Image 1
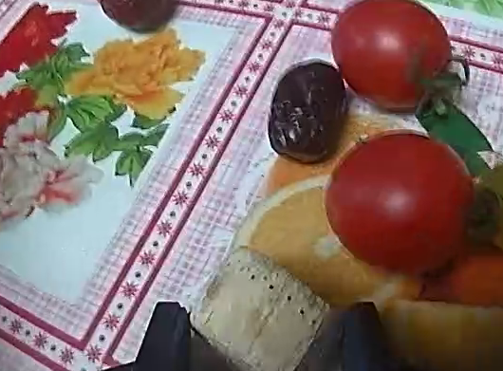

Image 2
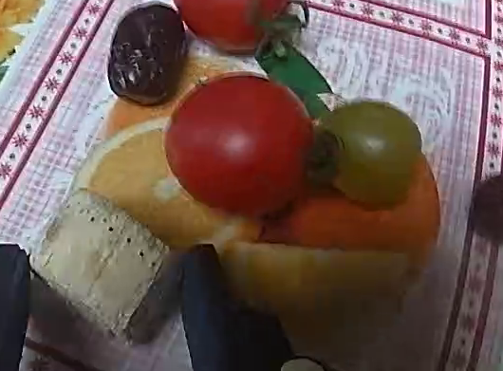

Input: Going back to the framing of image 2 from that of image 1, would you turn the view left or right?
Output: right
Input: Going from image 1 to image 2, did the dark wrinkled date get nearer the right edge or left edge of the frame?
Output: left edge
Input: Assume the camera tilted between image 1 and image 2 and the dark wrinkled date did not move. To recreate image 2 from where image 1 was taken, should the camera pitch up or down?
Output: down
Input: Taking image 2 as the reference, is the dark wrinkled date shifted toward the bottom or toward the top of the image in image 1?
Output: toward the bottom
